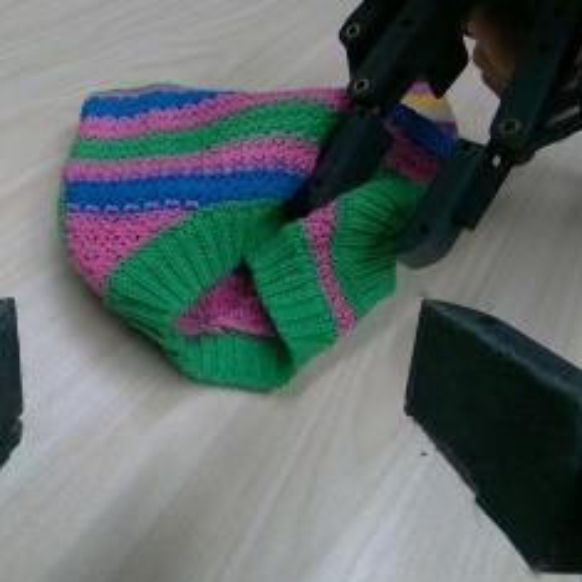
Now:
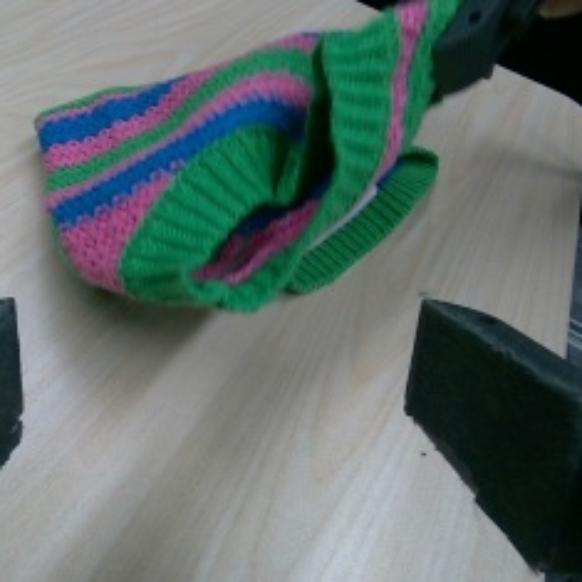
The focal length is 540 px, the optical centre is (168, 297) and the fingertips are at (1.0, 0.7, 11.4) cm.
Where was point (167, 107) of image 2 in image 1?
[204, 113]
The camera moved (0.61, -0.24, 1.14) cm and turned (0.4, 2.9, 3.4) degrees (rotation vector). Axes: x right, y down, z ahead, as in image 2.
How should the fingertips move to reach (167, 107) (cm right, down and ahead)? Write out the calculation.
Same point in image 1: (204, 113)
Lens distortion: small
Without the rotation = (204, 113) rotated by (-0.4, -2.9, -3.4) degrees = (166, 116)
Shift in y = 116 - 107 = 9 px, too small to triangulate
Depth by eye ≈ 19.4 cm
Right of the camera = (x - centre x) * depth / focal length = (167 - 168) * 19.4 / 540 = 0.0 cm
Down from the camera = (y - centre y) * depth / focal length = (107 - 297) * 19.4 / 540 = -6.8 cm
Offset = (right, down, depth) - fingertips = (0.0, -6.8, 19.4) - (1.0, 0.7, 11.4) = (-1.0, -7.5, 8.0) cm
Between the fingers? no
